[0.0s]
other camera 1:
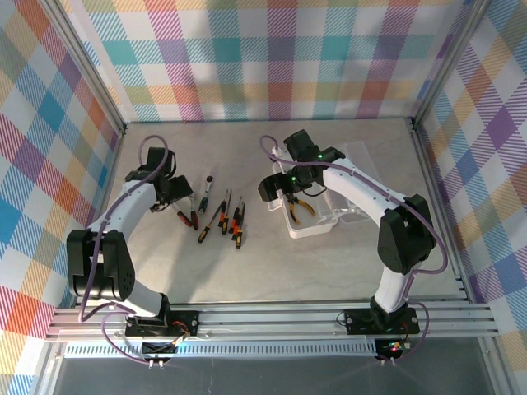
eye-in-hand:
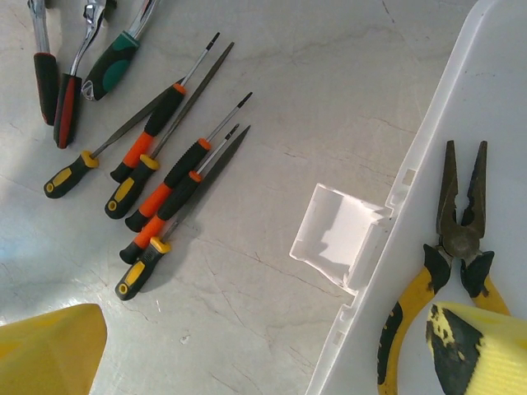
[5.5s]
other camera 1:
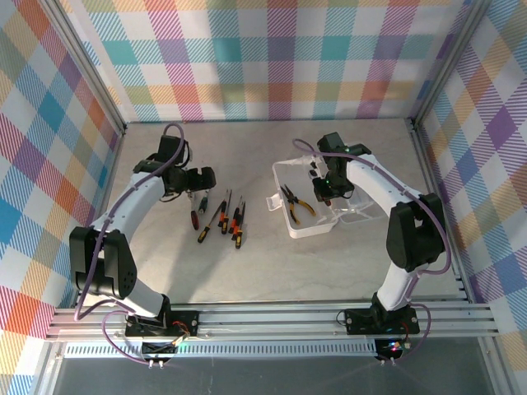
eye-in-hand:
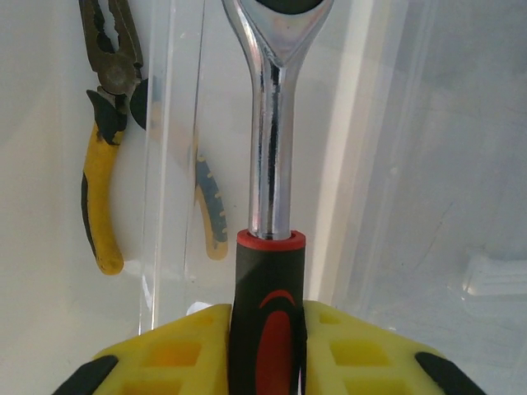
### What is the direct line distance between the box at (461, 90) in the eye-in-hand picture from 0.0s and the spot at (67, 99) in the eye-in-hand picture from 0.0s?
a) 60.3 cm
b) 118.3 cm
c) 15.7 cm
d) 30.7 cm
d)

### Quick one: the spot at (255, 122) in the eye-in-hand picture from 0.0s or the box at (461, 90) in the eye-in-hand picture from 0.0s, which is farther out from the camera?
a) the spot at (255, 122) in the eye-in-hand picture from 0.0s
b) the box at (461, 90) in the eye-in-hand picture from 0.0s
a)

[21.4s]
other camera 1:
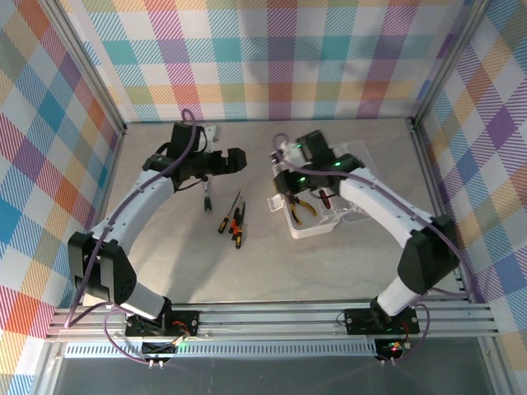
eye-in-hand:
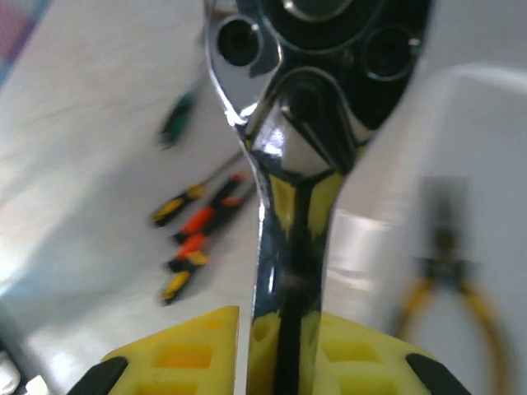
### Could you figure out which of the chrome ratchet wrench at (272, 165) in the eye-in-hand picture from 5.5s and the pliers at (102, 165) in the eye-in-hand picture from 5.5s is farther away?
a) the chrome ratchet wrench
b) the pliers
b)

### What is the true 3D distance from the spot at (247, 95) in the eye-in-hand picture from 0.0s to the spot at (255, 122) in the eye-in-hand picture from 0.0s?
2.1 cm

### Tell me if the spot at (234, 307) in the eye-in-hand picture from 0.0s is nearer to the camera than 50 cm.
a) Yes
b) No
a)

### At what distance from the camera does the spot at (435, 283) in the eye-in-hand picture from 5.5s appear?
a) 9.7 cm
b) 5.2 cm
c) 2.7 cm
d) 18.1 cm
d)

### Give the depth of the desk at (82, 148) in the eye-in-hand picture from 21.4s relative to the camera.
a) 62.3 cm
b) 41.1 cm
b)

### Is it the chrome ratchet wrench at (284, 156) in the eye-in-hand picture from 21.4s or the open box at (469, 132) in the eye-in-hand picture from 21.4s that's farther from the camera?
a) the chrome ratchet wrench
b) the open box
b)

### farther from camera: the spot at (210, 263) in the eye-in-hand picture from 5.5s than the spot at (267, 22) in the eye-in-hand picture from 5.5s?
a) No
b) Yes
b)

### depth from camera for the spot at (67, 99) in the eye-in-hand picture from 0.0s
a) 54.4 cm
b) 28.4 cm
b)

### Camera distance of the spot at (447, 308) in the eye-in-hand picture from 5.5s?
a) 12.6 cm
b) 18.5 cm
b)

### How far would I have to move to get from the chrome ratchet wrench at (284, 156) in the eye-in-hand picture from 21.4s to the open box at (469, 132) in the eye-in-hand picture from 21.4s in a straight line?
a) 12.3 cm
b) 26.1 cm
b)

